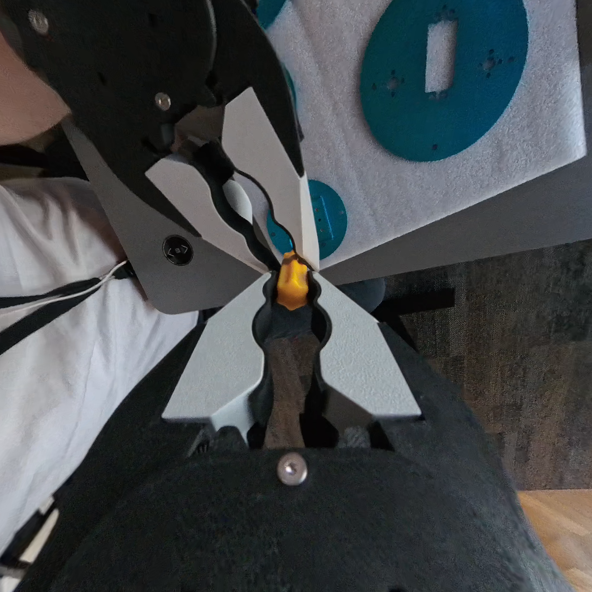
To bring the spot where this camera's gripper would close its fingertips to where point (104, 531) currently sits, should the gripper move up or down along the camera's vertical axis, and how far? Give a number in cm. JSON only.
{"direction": "down", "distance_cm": 5.3}

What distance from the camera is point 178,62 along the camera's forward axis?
0.306 ft

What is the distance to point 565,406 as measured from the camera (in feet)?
3.731

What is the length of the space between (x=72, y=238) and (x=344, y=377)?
0.342 meters

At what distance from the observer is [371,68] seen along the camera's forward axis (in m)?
0.199

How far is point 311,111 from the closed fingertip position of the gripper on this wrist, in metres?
0.160

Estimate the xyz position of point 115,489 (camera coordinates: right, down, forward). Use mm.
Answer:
(-37, 39, 50)

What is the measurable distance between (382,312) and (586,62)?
80.9cm

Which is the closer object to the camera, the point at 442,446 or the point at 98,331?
the point at 442,446

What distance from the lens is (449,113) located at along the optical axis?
0.671ft

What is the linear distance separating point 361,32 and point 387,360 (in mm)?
251

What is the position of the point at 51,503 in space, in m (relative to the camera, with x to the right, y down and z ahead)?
(-1.209, 1.024, 1.228)

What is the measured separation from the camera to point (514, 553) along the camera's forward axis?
0.042 meters

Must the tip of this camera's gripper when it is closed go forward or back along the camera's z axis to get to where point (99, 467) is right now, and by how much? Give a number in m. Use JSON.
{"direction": "back", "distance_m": 0.099}

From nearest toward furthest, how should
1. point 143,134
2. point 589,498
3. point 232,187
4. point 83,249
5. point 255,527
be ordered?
point 255,527, point 143,134, point 232,187, point 83,249, point 589,498

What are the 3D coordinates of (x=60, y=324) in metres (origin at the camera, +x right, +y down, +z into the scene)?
(-0.234, 0.028, 0.247)

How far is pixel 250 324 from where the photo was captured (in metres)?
0.094

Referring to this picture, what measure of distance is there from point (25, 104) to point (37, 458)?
294 millimetres

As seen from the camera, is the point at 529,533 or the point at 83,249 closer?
the point at 529,533

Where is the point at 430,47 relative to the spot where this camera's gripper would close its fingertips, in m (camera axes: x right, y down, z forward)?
(0.104, -0.177, 0.037)

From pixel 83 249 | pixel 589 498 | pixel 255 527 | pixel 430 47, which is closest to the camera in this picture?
pixel 255 527

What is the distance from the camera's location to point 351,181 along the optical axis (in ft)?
0.767

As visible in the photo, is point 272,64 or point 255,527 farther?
point 272,64

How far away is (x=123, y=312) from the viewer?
0.993 ft

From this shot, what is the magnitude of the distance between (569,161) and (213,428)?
1.073ft

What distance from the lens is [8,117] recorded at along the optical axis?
0.204 meters

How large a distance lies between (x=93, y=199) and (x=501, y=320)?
130.6cm
